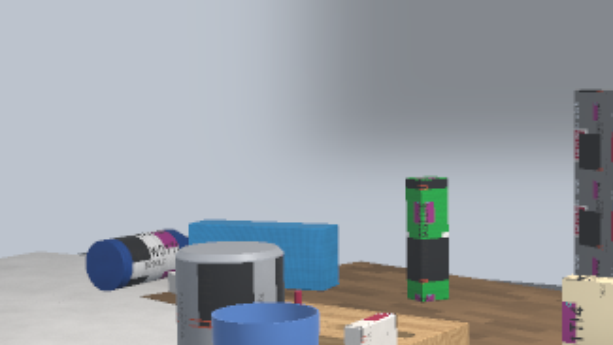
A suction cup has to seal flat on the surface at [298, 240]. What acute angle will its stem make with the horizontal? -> About 0°
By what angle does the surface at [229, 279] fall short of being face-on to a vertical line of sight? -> About 90°
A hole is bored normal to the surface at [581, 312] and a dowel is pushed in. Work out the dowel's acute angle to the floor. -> About 0°
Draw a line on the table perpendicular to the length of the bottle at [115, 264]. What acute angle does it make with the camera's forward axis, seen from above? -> About 57°
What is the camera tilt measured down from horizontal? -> About 4°
